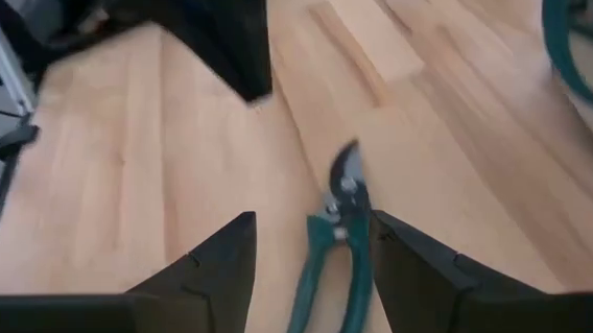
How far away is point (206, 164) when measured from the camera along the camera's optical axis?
31.8cm

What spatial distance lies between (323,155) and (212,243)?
0.22 m

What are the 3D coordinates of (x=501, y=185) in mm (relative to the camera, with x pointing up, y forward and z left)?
(-13, 240, -142)

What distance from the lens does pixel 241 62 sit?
0.16 m

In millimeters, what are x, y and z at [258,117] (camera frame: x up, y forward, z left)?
(49, 335, 38)

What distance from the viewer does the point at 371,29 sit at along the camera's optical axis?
1.211 ft

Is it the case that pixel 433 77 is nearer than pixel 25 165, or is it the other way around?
pixel 433 77

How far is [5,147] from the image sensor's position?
0.41m

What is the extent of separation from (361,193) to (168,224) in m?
0.17

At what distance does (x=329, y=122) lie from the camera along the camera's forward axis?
0.31 meters

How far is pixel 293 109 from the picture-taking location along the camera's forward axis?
330 mm

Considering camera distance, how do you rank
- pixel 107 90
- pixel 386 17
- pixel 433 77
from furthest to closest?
pixel 107 90, pixel 386 17, pixel 433 77

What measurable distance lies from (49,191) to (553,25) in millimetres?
448

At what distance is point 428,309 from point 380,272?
2.4 cm

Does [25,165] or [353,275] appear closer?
[353,275]

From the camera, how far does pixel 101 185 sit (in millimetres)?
336

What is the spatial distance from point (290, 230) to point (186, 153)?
0.14m

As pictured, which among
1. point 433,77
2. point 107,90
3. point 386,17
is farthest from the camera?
point 107,90

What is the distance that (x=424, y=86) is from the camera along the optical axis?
0.31 m

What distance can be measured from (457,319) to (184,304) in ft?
0.16

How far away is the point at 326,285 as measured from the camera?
0.23 metres

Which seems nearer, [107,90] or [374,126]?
[374,126]

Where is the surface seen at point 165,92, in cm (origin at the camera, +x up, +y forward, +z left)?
(8.9, 39.8, 15.7)
